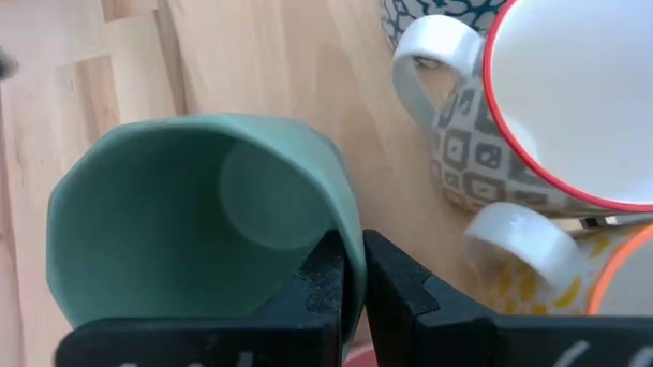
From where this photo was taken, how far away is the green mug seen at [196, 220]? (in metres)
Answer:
~0.151 metres
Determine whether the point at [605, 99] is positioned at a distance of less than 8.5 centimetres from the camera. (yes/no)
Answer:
no
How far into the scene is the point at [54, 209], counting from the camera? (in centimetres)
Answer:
~9.0 centimetres
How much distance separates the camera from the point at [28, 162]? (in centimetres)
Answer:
~26.6 centimetres
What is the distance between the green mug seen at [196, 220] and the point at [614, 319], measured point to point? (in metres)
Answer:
~0.144 metres
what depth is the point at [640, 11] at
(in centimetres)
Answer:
~11.4 centimetres
